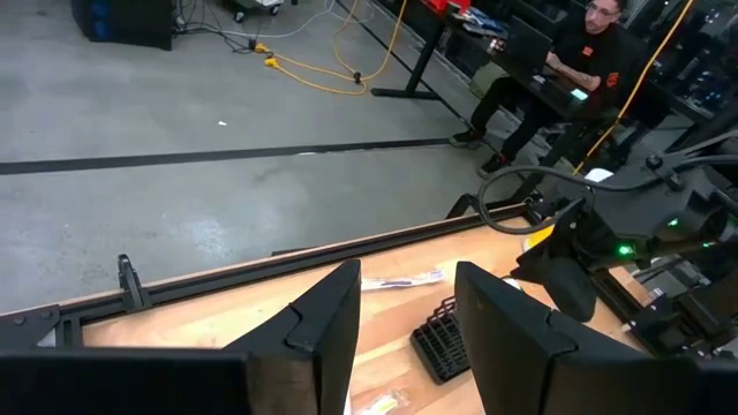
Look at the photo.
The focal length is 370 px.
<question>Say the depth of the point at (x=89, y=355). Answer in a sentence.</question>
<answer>Seen from the camera, the point at (x=89, y=355) lies at a depth of 0.04 meters.</answer>
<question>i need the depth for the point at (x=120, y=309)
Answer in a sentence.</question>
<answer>Relative to the camera, the point at (x=120, y=309) sits at a depth of 0.42 meters.</answer>
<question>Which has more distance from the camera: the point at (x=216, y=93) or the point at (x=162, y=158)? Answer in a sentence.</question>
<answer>Of the point at (x=162, y=158) and the point at (x=216, y=93), the more distant from the viewpoint is the point at (x=216, y=93).</answer>
